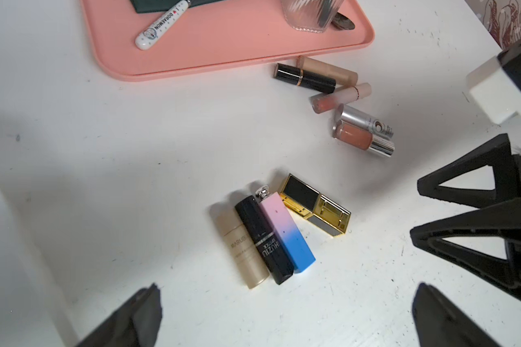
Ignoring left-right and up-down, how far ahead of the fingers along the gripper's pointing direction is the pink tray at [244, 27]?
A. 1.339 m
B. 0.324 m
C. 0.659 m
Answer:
B
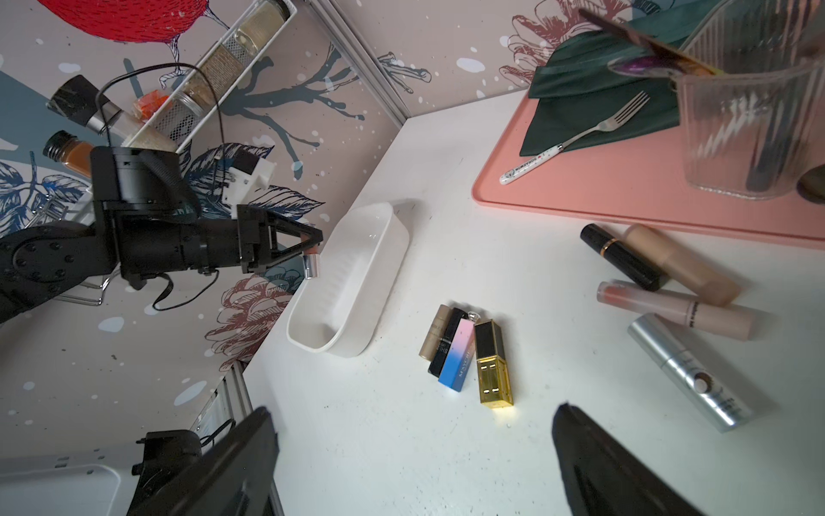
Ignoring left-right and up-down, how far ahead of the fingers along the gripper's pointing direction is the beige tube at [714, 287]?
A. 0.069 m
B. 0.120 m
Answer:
B
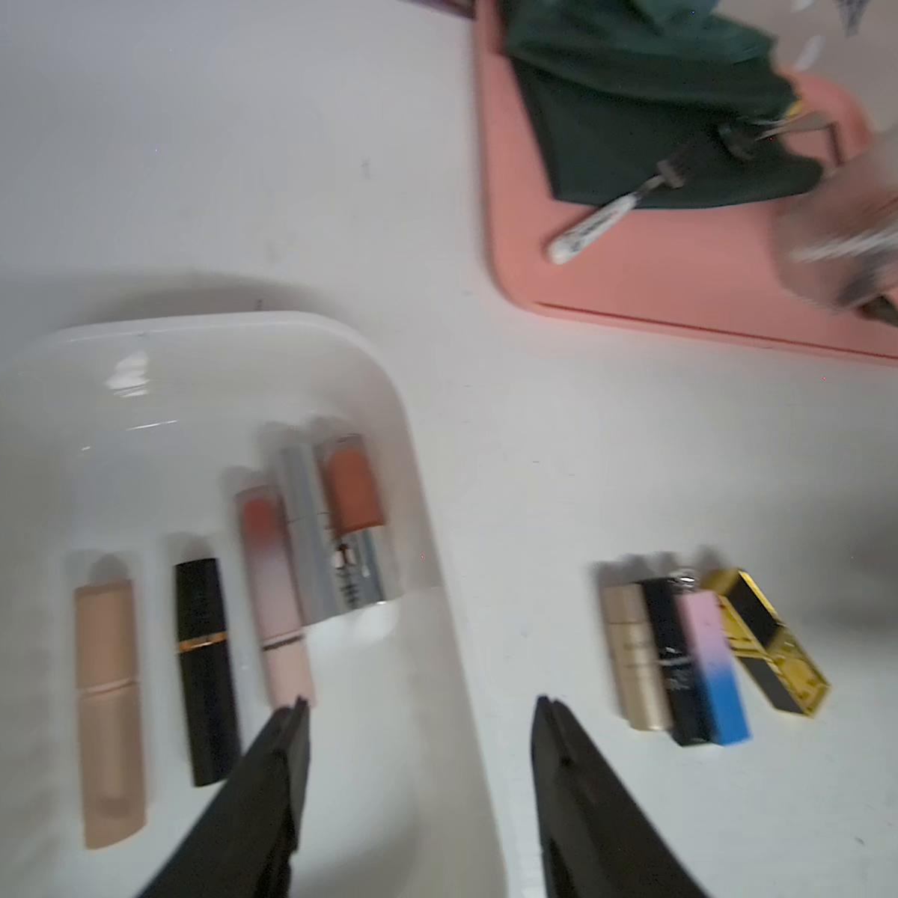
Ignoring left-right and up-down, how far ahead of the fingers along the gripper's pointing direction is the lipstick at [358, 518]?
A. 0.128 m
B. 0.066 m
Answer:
A
